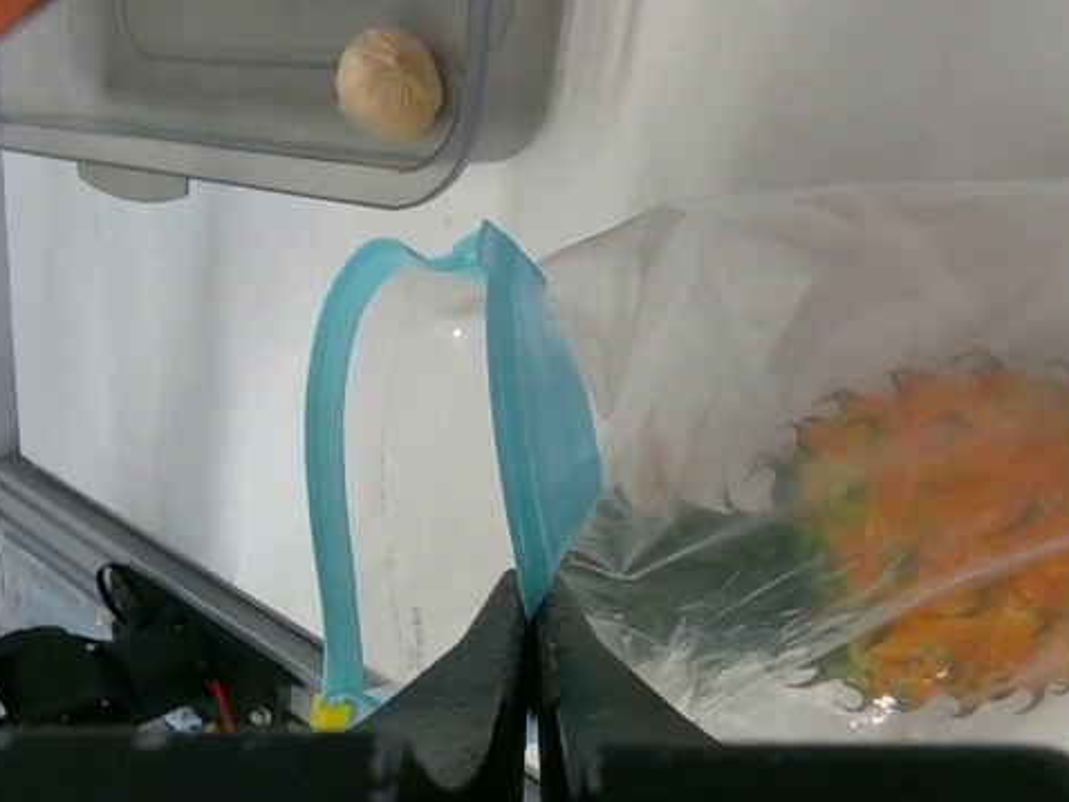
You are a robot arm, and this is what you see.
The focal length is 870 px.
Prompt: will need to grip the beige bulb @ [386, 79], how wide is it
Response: about 4.9 centimetres

